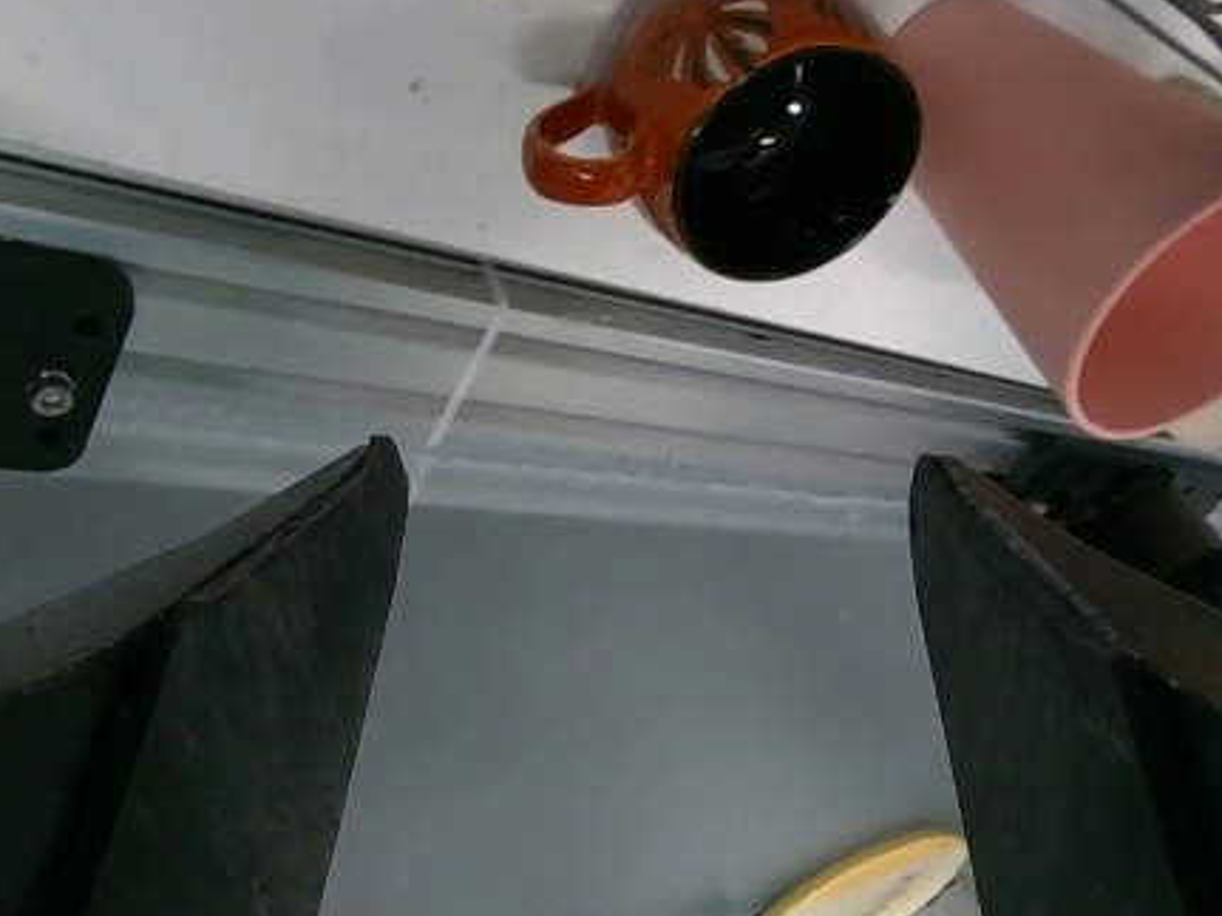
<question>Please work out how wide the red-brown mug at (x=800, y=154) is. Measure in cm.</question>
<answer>Close to 8.6 centimeters.</answer>
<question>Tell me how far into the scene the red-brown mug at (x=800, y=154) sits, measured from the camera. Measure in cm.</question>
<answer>It's roughly 32.5 centimeters from the lens.</answer>
